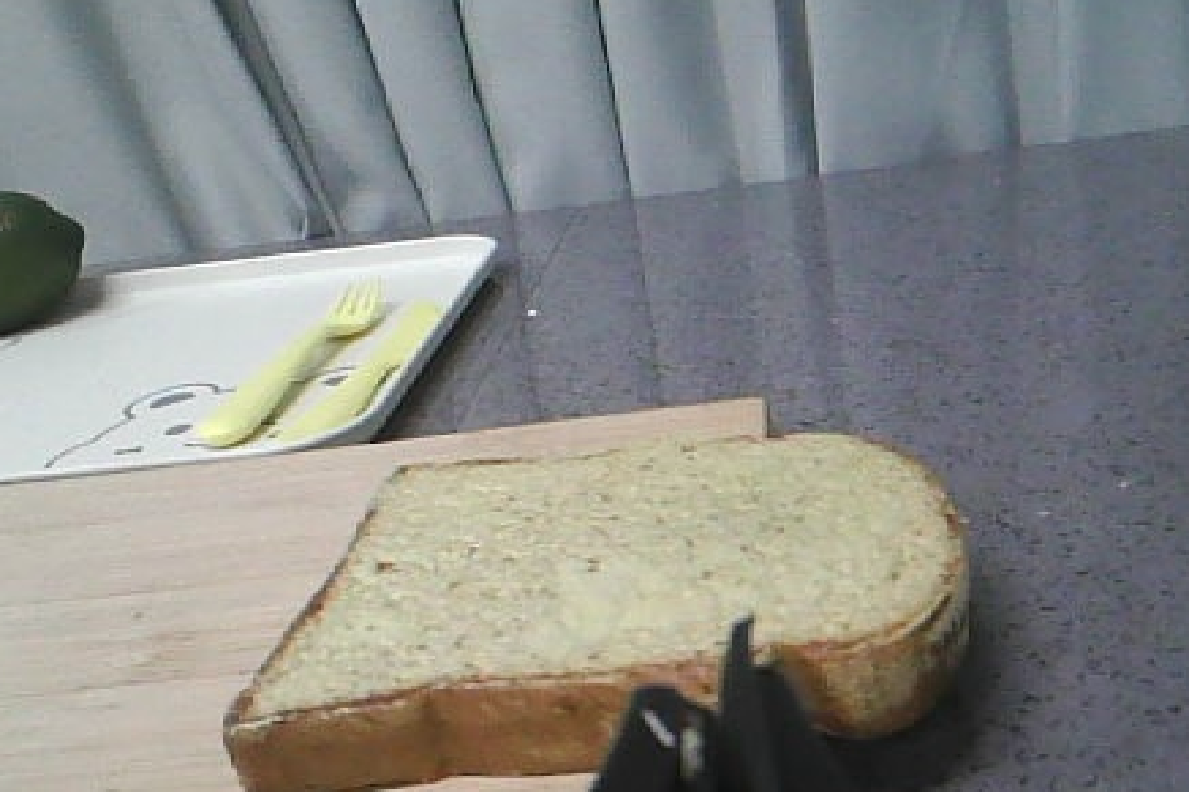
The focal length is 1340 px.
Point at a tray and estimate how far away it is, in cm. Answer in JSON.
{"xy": [88, 393], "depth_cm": 55.3}
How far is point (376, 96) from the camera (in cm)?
76.2
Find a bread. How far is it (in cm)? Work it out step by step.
Position in the image: (499, 605)
Endpoints: (280, 639), (965, 571)
Span in pixels = √((965 − 280)² + (639 − 571)²) = 688 px
True span ≈ 14.1 cm
Distance = focal length × true span ÷ span in pixels = 1340 × 14.1 ÷ 688 = 27.5 cm
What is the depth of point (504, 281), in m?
0.636
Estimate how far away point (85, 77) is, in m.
0.756
